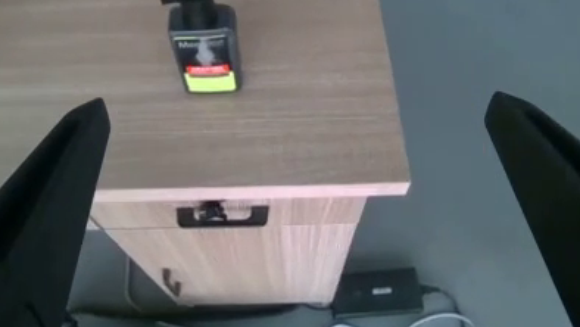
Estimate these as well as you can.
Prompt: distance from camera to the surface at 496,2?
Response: 158.5cm

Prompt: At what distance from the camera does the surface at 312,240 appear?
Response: 66.8cm

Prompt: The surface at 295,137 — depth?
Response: 49.6cm

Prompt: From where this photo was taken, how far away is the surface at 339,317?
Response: 111.7cm

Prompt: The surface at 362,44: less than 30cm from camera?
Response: no

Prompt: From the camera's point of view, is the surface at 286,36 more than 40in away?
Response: no

